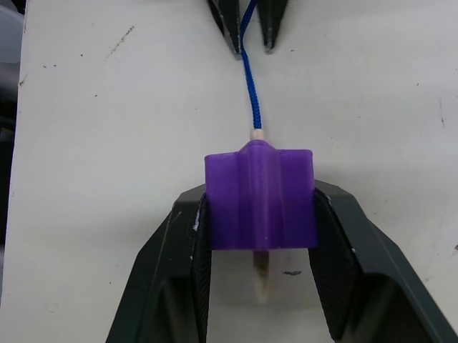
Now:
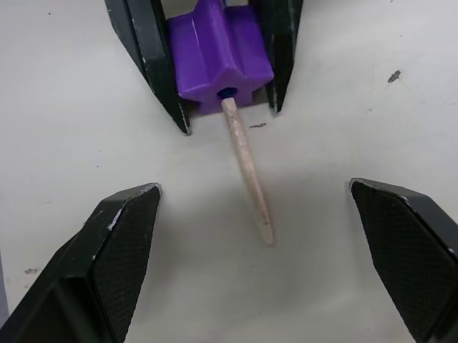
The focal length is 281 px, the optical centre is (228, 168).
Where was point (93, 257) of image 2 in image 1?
on the gripper
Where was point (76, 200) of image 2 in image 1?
[81, 309]
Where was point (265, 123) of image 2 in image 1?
[297, 269]
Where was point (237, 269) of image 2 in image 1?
out of view
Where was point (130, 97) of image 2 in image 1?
[159, 205]
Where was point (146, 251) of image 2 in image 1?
on the gripper
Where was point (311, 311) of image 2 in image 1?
out of view
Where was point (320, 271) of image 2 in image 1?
out of view
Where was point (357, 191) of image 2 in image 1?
on the gripper
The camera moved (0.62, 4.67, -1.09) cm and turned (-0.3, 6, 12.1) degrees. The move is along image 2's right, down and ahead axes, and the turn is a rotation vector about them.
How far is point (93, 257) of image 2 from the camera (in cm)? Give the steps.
Same point in image 1: it moves with the camera, so can't triangulate
Depth ≈ 5.9 cm
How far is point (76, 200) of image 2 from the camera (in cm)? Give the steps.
Same point in image 1: (81, 309)
Lens distortion: small
With the camera's turn undone = (81, 309) rotated by (0.3, -6, -12.1) degrees = (77, 348)
Disparity in y = 348 − 200 = 148 px
Pixels from centre = 348 − 168 = 180 px
Depth = (focal length × move down − pixels from centre × move ahead) / disparity = (281 × 4.67 − 180 × (-1.09)) / 148 = (1312.27 − (-196.2)) / 148 = 1508.47 / 148 = 10.2 cm
